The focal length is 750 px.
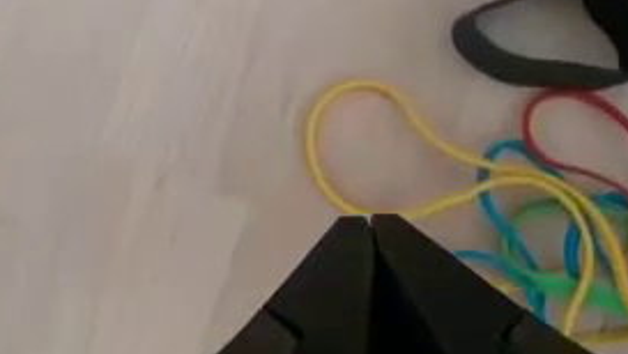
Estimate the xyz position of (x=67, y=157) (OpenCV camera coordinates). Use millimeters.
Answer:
(-68, -5, 202)

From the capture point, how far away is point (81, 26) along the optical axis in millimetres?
201

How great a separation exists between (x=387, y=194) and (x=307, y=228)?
0.081 ft

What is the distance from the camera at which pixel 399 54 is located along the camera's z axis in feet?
0.691

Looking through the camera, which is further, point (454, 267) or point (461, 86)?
point (461, 86)

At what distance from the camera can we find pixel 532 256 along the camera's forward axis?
21.6 cm

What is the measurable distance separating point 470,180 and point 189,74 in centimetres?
8.5

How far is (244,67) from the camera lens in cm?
20.6

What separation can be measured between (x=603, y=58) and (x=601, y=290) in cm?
6.6

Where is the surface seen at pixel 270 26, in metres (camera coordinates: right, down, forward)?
(-0.013, -0.042, 0.206)

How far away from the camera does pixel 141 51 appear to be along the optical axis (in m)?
0.203

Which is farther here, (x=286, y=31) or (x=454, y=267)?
(x=286, y=31)

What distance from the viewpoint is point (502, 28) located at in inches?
8.40

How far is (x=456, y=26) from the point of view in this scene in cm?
20.8

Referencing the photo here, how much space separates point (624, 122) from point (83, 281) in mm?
158

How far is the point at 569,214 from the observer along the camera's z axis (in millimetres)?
205

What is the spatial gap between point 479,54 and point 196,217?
9.0cm

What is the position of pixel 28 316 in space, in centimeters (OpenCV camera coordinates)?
(-7.9, 3.8, 20.3)

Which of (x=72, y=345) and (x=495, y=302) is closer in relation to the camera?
(x=495, y=302)

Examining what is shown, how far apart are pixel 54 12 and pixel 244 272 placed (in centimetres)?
8.9

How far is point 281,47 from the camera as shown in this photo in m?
0.207
